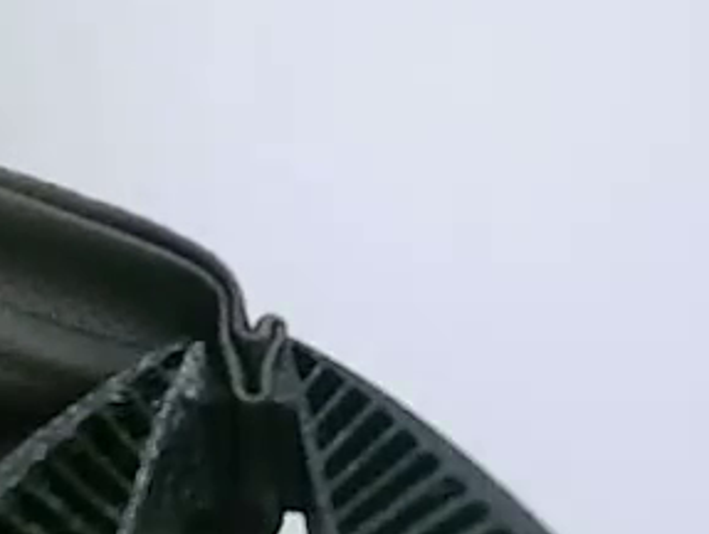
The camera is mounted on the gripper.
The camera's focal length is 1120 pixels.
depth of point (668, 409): 0.40 m
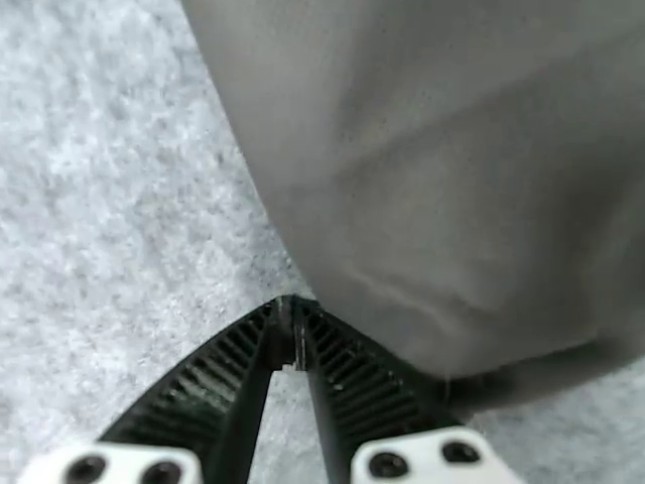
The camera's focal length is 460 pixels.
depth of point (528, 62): 0.11 m
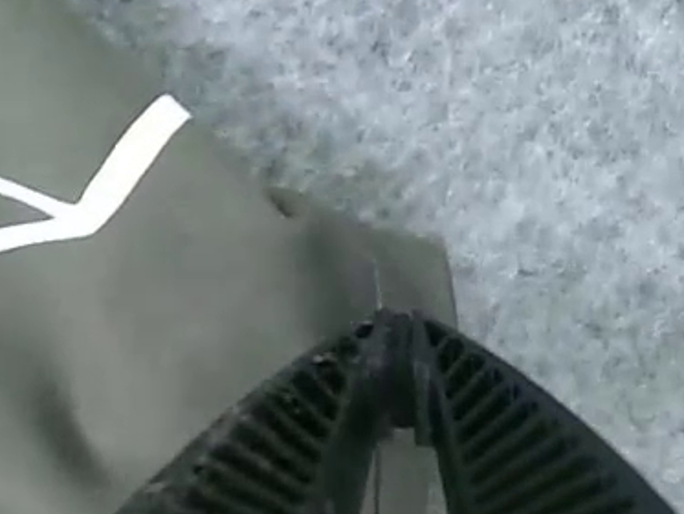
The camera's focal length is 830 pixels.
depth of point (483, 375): 0.11 m
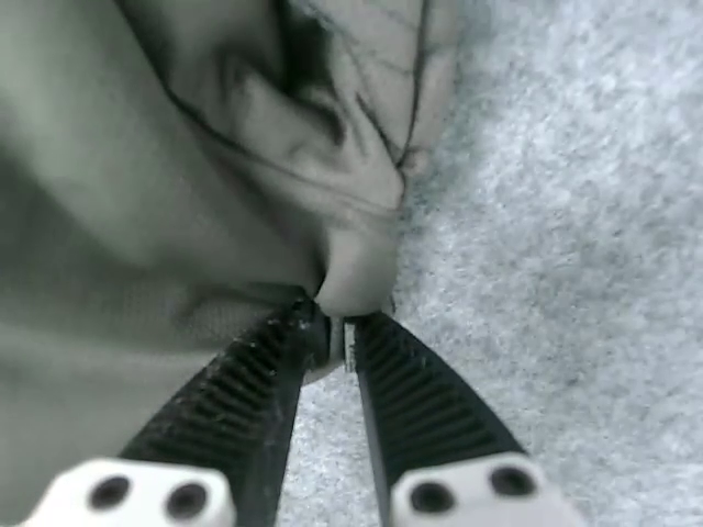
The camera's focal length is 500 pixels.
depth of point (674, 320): 0.12 m
